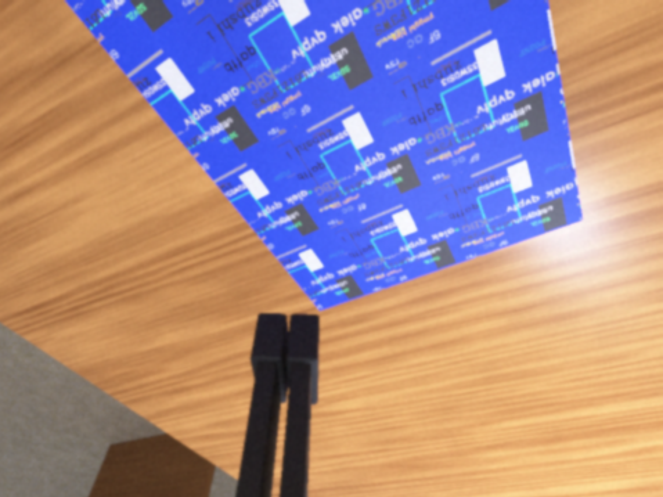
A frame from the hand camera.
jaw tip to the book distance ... 4.1 in
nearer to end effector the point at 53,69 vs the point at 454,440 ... the point at 53,69
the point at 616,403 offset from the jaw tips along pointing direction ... 4.9 in
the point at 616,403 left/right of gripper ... right
